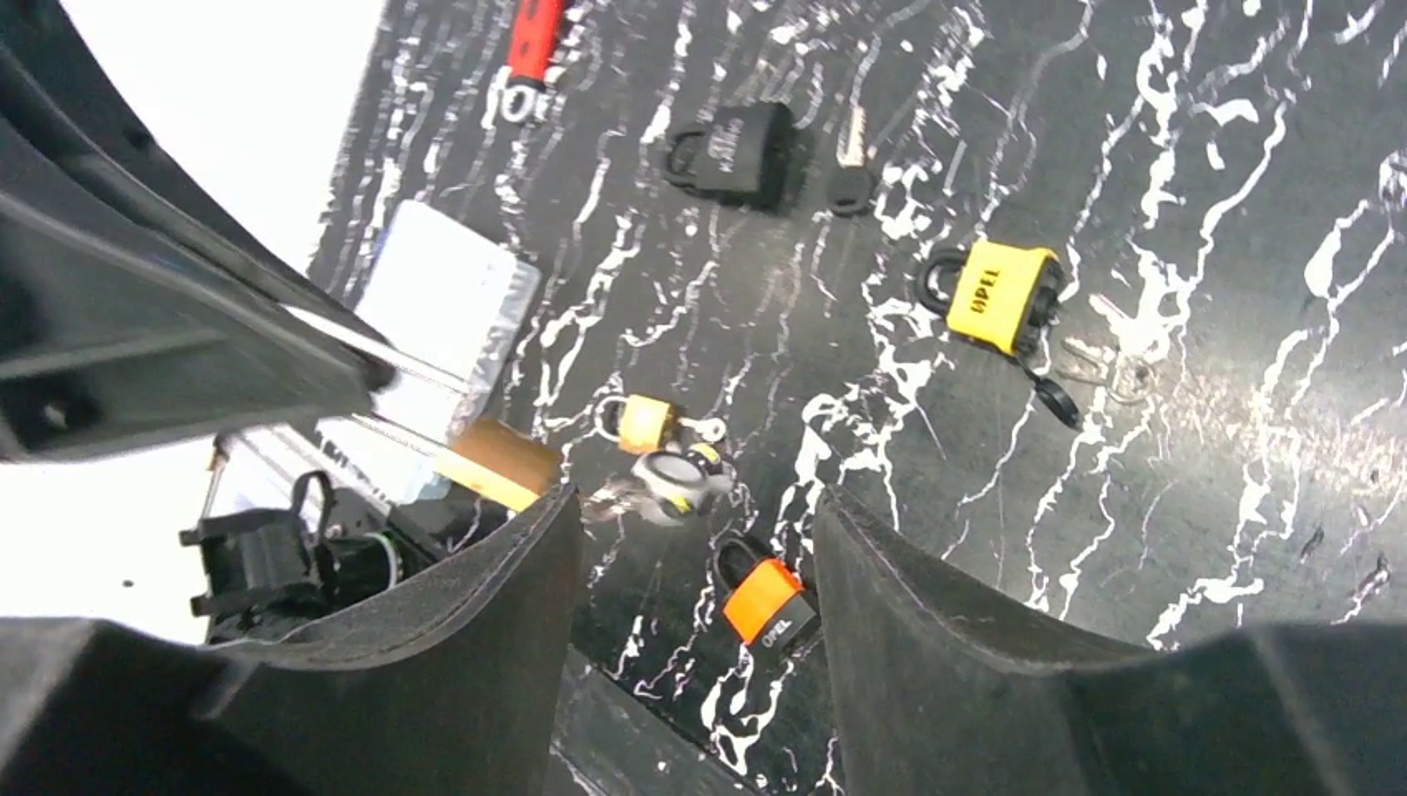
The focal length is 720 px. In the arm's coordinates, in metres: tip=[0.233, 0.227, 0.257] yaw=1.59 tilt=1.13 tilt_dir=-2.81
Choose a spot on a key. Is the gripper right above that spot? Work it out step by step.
Key: at (851, 181)
Going straight down, the gripper lands at: (967, 511)
Gap right in the picture ~ -0.048 m
Gap up in the picture ~ 0.184 m
Picture right, in the arm's axes = (cos(yaw), sin(yaw)) = (cos(1.59), sin(1.59)) = (-0.019, 1.000)
Picture up, in the arm's axes = (-sin(yaw), cos(yaw)) = (-1.000, -0.019)
Move = gap right * picture right + gap up * picture up = -0.048 * (-0.019, 1.000) + 0.184 * (-1.000, -0.019) = (-0.183, -0.051) m
Target = tip + move = (0.233, 0.227) + (-0.183, -0.051) = (0.050, 0.176) m
Distance to move = sqrt((-0.183)**2 + (-0.051)**2) = 0.190 m
Lined up (within 0.02 m)? 0.190 >= 0.02, so no
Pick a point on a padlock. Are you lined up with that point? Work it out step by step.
Padlock: at (725, 158)
Going straight down, the gripper lands at: (967, 511)
Gap right in the picture ~ -0.116 m
Gap up in the picture ~ 0.206 m
Picture right, in the arm's axes = (cos(yaw), sin(yaw)) = (cos(1.59), sin(1.59)) = (-0.019, 1.000)
Picture up, in the arm's axes = (-sin(yaw), cos(yaw)) = (-1.000, -0.019)
Move = gap right * picture right + gap up * picture up = -0.116 * (-0.019, 1.000) + 0.206 * (-1.000, -0.019) = (-0.204, -0.120) m
Target = tip + move = (0.233, 0.227) + (-0.204, -0.120) = (0.029, 0.107) m
Distance to move = sqrt((-0.204)**2 + (-0.120)**2) = 0.237 m
Lined up (within 0.02 m)? 0.237 >= 0.02, so no
